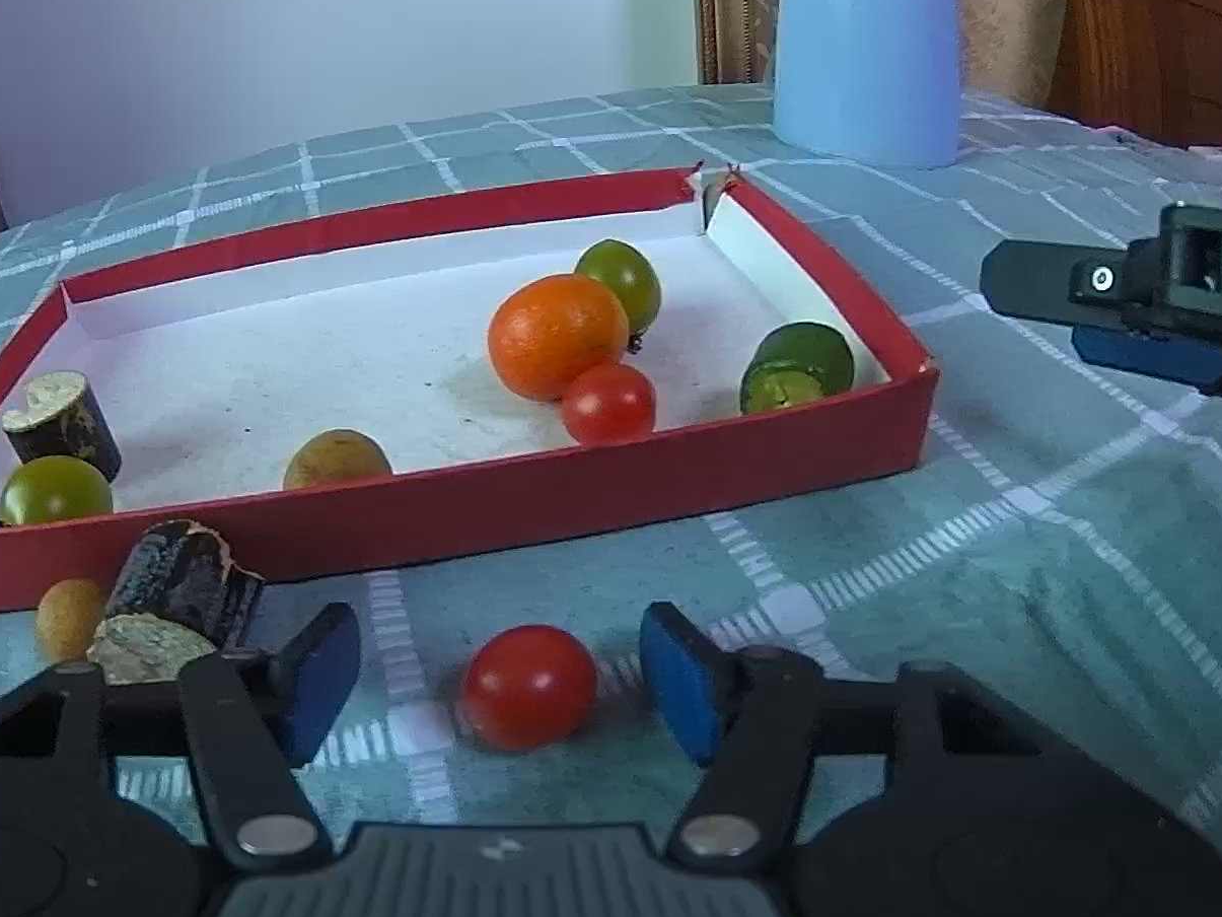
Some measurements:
Based on the photo, is the red cherry tomato located at x=529, y=687 too wide to grip with fingers that open to 60 mm? Write 1 for yes and 0 for no.
0
Keeping the camera still, which direction would the checked cloth located at x=1029, y=606 have to move to be centred left-to-right in the image? Answer left or right.
Left
Toward the checked cloth located at x=1029, y=606: must the red tray located at x=421, y=519 shift left or right in the frame?
Right
If the robot picked up the red cherry tomato located at x=529, y=687, which way would it have to carry it in the image to reach the red tray located at x=421, y=519, down or up?
Up
